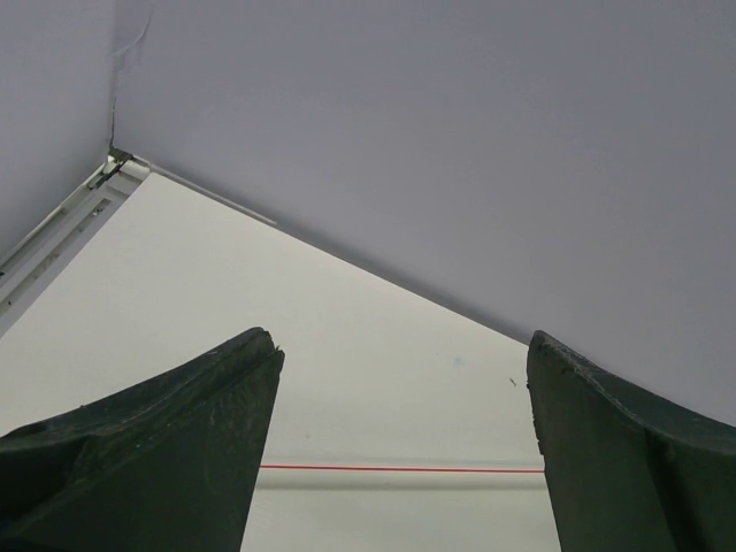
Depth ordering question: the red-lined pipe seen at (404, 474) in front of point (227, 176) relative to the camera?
yep

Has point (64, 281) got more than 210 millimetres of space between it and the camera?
yep

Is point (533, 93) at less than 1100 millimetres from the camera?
yep

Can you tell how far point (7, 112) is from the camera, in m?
approx. 0.443 metres

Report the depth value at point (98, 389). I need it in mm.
approx. 465 millimetres

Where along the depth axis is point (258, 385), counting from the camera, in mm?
approx. 134 millimetres

